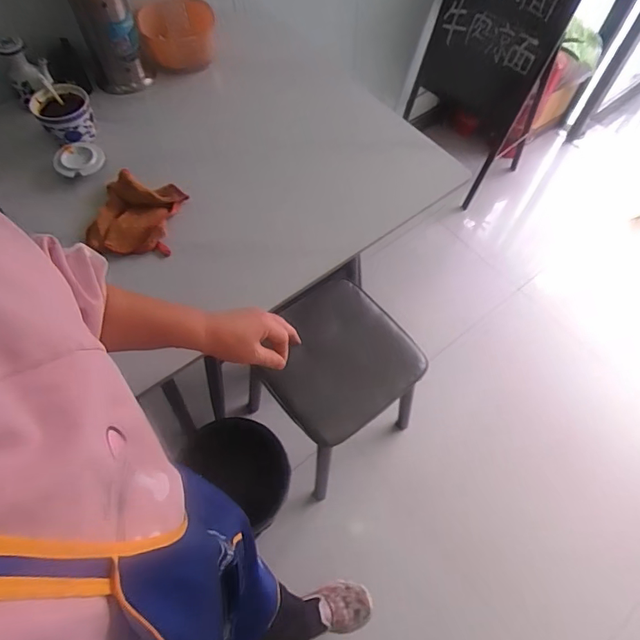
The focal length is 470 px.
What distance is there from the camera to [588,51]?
5.028 ft

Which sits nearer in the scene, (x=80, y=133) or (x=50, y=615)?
(x=50, y=615)

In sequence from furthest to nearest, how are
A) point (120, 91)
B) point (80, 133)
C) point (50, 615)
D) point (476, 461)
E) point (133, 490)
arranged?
point (476, 461) → point (120, 91) → point (80, 133) → point (133, 490) → point (50, 615)

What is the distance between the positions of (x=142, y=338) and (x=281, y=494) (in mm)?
688

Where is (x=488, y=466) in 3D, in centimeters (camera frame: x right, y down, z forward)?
(59.9, 52.2, 165.6)

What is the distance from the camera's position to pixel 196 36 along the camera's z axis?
2.995ft

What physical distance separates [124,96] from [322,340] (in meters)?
0.645

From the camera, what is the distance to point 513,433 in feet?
5.391

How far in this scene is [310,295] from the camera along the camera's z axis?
1061 millimetres

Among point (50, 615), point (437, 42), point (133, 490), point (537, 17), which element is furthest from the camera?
point (437, 42)

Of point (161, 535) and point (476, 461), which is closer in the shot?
point (161, 535)

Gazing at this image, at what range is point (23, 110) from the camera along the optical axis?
0.849 meters

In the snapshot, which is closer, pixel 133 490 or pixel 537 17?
pixel 133 490

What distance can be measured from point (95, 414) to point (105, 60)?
34.79 inches

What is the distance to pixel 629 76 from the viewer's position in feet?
6.510

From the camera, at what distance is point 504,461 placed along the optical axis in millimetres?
1643

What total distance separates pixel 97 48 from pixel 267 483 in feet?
3.135

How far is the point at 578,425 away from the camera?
158.2cm

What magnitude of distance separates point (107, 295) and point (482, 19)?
1370mm

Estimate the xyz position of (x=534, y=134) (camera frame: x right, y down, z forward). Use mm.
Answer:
(863, -744, 1868)

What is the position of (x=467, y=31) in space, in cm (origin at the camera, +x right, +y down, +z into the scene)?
(43.3, -84.6, 136.3)

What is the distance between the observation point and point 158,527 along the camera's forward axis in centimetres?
30.4

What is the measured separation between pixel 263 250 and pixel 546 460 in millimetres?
1332
